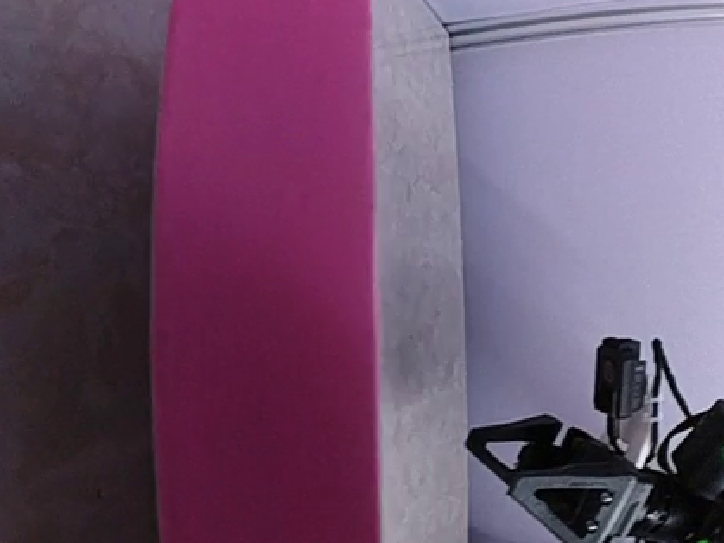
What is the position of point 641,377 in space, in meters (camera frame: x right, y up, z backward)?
(0.195, -0.073, -0.392)

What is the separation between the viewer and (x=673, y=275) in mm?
684

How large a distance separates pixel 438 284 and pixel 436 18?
31.8cm

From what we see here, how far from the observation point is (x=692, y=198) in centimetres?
67.8

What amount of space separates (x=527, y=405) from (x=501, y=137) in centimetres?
35.0

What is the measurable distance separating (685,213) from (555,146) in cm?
18.8

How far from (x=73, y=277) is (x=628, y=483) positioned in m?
0.333

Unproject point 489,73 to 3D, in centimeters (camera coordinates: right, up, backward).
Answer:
(17.3, 27.0, -79.3)

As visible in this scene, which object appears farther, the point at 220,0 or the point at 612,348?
the point at 612,348

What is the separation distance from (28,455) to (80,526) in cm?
3.8

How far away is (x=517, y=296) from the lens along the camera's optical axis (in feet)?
2.495

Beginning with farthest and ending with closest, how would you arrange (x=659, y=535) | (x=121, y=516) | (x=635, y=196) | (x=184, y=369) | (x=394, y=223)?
(x=635, y=196) → (x=394, y=223) → (x=659, y=535) → (x=121, y=516) → (x=184, y=369)

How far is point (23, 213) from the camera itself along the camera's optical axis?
0.622ft

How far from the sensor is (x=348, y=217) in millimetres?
62

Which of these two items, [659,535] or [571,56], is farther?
[571,56]

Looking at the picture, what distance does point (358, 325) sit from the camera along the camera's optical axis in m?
0.061

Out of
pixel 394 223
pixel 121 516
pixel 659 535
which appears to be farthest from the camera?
pixel 394 223

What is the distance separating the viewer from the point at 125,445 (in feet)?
0.748

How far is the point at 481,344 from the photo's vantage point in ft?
2.536

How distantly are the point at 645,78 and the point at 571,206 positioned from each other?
0.653ft

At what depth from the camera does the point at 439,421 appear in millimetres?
615

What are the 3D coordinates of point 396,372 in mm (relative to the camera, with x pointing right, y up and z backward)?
(29, -85, -509)

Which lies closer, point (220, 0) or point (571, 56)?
point (220, 0)
